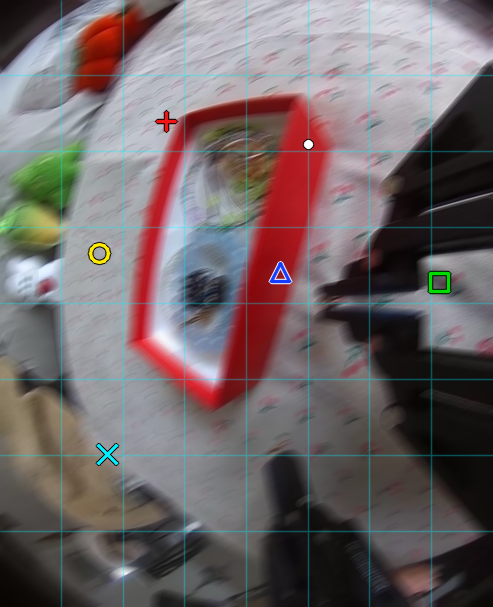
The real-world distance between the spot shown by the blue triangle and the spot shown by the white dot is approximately 7.5 cm.
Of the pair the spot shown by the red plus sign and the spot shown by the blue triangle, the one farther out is the spot shown by the red plus sign.
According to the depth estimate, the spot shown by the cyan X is 42.9 cm from the camera.
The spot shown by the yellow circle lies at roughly 26.8 cm from the camera.
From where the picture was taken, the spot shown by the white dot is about 10.5 cm away.
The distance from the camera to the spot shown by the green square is 10.4 cm.
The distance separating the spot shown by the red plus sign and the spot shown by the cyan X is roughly 75.1 cm.
